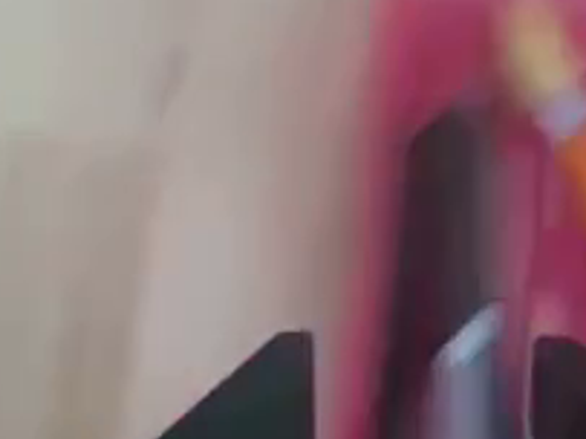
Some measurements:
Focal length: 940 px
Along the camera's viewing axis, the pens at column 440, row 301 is 171 mm out.
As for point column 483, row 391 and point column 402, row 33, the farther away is point column 402, row 33.
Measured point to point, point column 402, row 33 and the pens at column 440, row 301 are 67 mm apart.
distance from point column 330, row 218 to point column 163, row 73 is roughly 47 mm
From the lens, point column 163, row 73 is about 201 mm away.
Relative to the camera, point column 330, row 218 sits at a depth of 197 mm.
